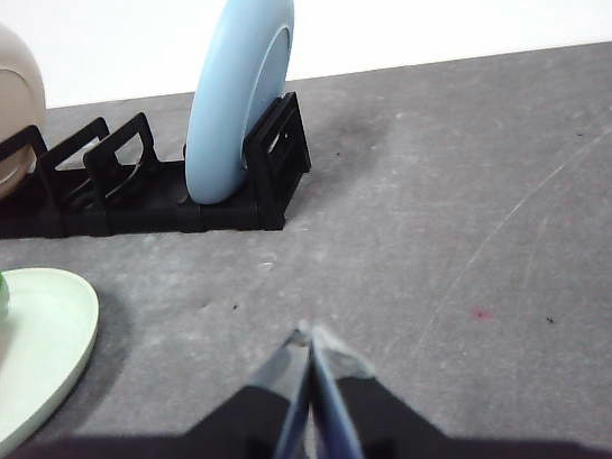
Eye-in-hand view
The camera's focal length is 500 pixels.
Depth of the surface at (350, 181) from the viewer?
Looks like 465 mm.

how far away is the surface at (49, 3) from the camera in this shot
Around 793 mm.

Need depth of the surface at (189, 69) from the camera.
The depth is 804 mm.

